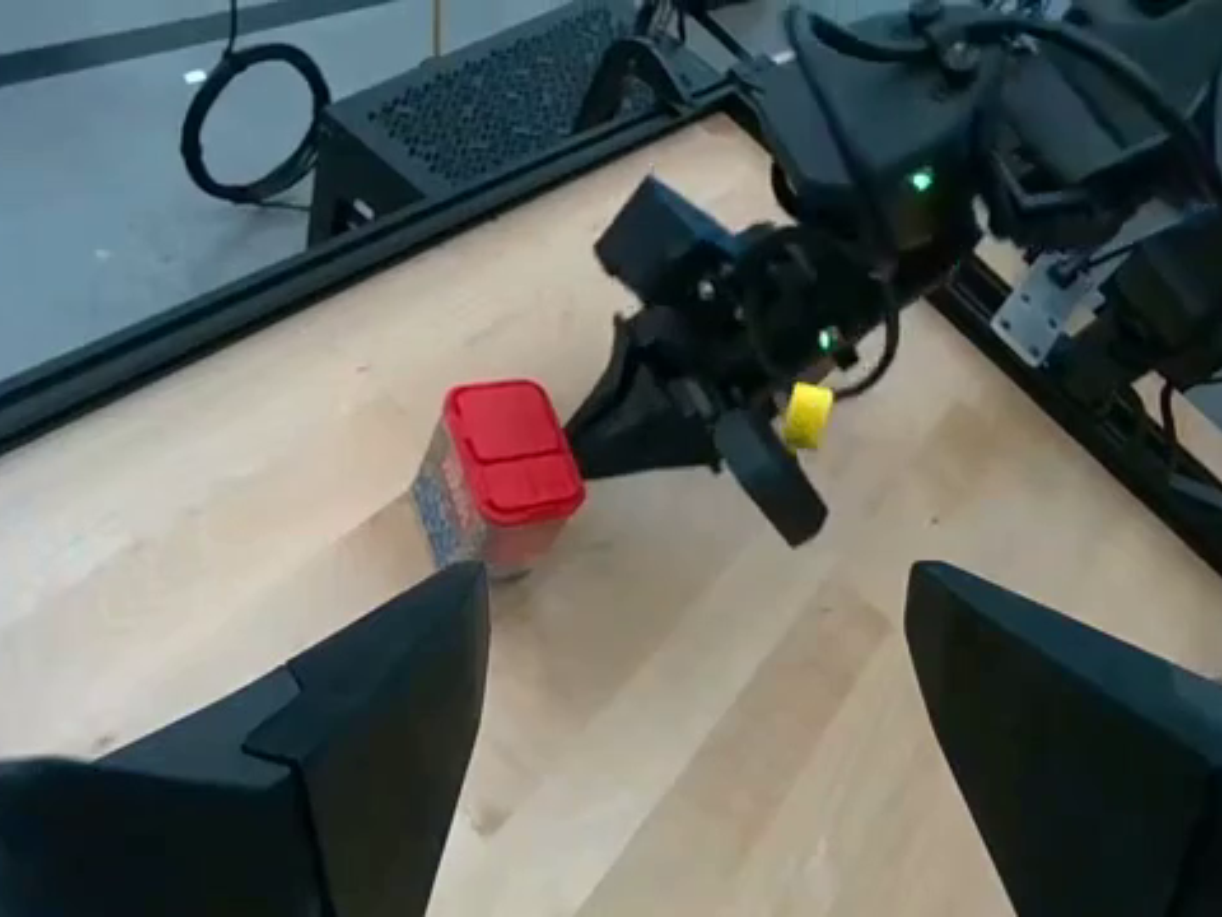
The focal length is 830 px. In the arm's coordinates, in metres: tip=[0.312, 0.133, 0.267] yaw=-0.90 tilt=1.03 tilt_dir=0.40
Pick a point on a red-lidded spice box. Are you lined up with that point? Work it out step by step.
Red-lidded spice box: pixel (497, 487)
Going straight down, the gripper lands at: (363, 897)
Error right in the image ≈ 0.012 m
Error up in the image ≈ 0.131 m
Image right, in the arm's axes = (cos(yaw), sin(yaw)) = (cos(-0.90), sin(-0.90)) = (0.622, -0.783)
Image up, in the arm's axes = (-sin(yaw), cos(yaw)) = (0.783, 0.622)
Move = error right × image right + error up × image up = 0.012 × (0.622, -0.783) + 0.131 × (0.783, 0.622) = (0.110, 0.072) m
Goal = tip + move = (0.312, 0.133) + (0.110, 0.072) = (0.422, 0.205) m
Distance to move = √(0.110² + 0.072²) = 0.131 m
Lined up (within 0.02 m)? 0.131 ≥ 0.02, so no
